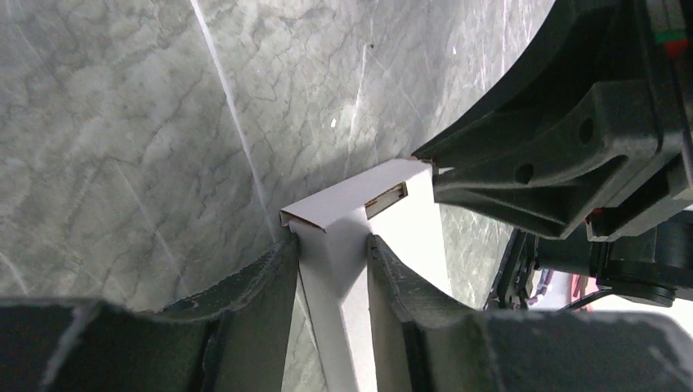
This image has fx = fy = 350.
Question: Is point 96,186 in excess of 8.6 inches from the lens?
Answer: Nope

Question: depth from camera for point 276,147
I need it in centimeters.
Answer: About 14.5 centimeters.

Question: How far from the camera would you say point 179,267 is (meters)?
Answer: The depth is 0.119 meters.

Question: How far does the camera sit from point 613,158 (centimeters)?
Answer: Its depth is about 10.7 centimeters.

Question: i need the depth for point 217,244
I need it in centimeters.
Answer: About 12.9 centimeters from the camera.

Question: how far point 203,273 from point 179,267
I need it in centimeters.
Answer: Straight line: 1.0 centimeters.

